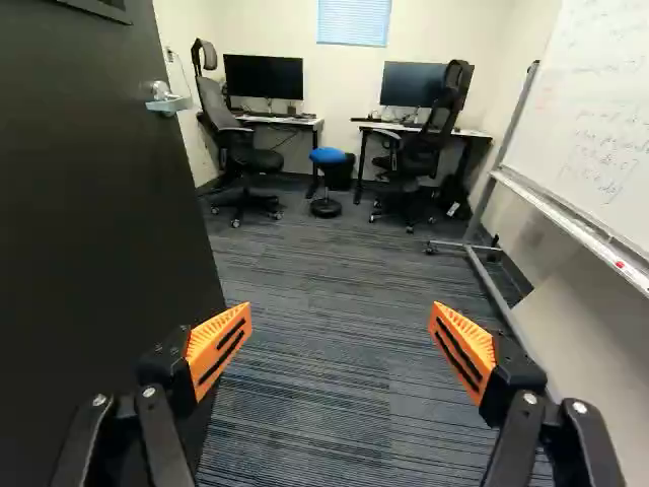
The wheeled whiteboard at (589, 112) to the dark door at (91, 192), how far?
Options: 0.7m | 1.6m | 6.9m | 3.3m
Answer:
1.6m
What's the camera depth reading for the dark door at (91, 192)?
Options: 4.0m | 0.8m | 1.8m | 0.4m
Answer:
0.4m
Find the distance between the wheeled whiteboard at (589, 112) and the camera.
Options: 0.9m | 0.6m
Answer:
0.9m
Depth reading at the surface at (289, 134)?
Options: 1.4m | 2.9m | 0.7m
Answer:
2.9m
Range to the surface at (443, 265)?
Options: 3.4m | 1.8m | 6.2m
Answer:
1.8m
